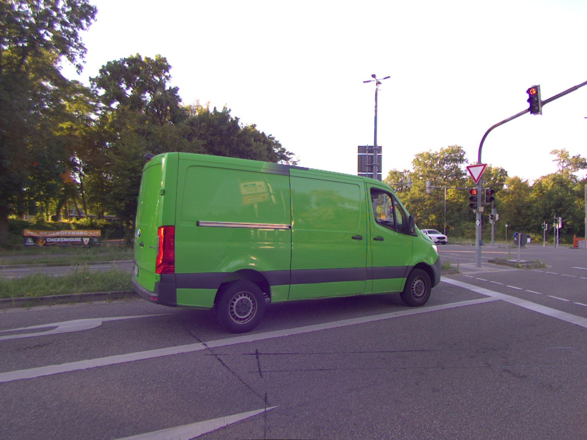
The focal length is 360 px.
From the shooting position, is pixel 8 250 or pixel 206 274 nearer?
pixel 206 274

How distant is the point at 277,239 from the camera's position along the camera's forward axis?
522 centimetres

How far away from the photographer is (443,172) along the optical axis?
8090 centimetres

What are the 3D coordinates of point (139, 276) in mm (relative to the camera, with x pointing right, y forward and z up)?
(-2085, 4799, -729)

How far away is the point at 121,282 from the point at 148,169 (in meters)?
3.16

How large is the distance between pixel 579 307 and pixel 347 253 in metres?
4.65

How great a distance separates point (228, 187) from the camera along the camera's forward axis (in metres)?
4.85

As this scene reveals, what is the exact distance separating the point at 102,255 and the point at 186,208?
14.6 meters

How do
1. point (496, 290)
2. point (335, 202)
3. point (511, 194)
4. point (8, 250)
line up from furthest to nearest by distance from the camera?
1. point (511, 194)
2. point (8, 250)
3. point (496, 290)
4. point (335, 202)

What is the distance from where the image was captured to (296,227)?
5.41m

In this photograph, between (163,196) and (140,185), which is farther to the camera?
(140,185)

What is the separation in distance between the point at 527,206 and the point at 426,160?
2058 cm

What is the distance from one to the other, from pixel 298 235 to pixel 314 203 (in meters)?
0.57

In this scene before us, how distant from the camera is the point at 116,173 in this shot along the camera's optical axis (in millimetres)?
21825

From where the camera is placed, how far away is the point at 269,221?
5.17 meters

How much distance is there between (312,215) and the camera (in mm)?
5590

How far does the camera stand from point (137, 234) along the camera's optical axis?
16.0ft

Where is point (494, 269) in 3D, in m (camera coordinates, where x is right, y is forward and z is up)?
(7.06, 12.98, -1.67)

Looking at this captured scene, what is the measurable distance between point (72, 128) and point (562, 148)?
94733 millimetres

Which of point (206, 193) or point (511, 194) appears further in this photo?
point (511, 194)

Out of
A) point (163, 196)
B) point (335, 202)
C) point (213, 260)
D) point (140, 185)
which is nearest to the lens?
point (163, 196)

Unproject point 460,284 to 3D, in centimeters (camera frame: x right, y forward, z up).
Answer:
(423, 930, -157)

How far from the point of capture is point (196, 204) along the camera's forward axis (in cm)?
460
